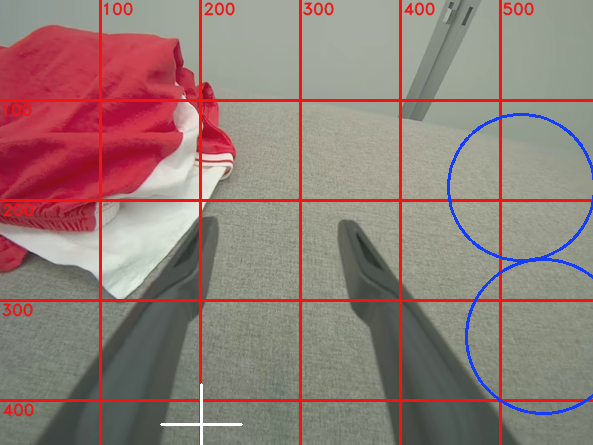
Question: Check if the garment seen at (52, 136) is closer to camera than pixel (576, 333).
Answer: Yep.

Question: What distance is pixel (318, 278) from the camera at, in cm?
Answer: 19.2

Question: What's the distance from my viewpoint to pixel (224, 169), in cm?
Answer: 22.4

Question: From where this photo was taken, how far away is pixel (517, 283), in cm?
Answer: 22.2

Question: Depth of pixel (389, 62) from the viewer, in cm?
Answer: 63.9

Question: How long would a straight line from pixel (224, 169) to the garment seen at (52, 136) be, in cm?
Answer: 11.1

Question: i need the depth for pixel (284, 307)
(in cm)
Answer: 17.4

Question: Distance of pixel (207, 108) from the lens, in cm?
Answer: 31.5

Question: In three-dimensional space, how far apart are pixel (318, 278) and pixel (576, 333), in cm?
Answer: 17.3

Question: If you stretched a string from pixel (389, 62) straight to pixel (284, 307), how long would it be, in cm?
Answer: 63.8

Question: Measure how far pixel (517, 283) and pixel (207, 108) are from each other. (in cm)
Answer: 31.7

